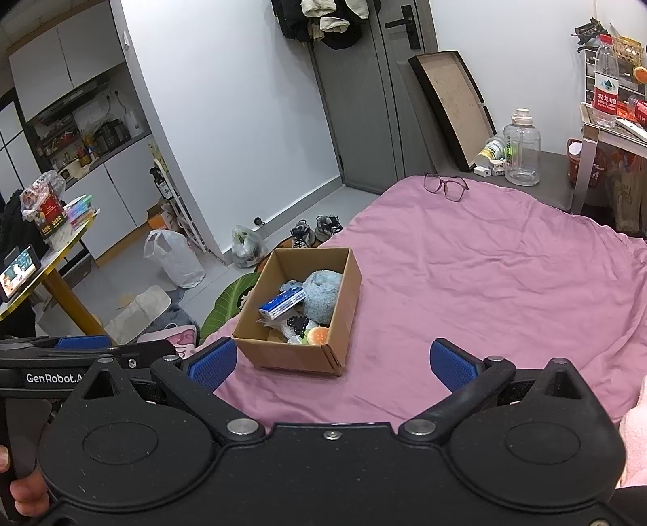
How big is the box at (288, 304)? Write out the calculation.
Physical size ≈ 17.5 cm
Opposite edges: (248, 296), (353, 317)
Size in pixels = √((353 − 248)² + (317 − 296)²) = 107 px
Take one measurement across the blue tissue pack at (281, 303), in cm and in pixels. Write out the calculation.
Physical size ≈ 7.9 cm
Opposite edges: (262, 316), (303, 289)
Size in pixels = √((303 − 262)² + (316 − 289)²) = 49 px
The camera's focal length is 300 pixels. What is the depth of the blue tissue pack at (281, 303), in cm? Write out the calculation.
Distance = focal length × physical size ÷ size in pixels = 300 × 7.9 ÷ 49 = 48.4 cm
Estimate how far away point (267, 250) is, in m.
1.535
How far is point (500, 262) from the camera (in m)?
0.521
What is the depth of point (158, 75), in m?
0.948
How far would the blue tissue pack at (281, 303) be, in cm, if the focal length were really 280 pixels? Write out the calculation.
Distance = focal length × physical size ÷ size in pixels = 280 × 7.9 ÷ 49 = 45.1 cm
